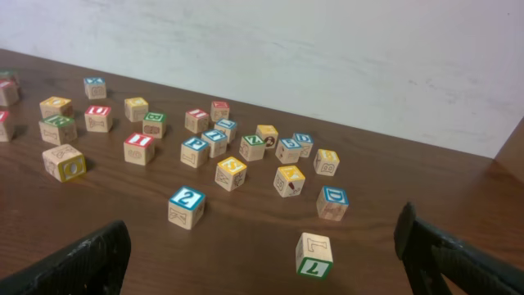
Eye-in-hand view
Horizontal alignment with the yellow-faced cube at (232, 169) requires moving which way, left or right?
Left

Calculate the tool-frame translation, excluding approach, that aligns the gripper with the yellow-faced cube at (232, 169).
3.7 cm to the left and 10.1 cm down

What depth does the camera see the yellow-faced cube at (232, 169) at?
Approximately 34.9 cm

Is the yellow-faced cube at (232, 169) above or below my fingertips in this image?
Above

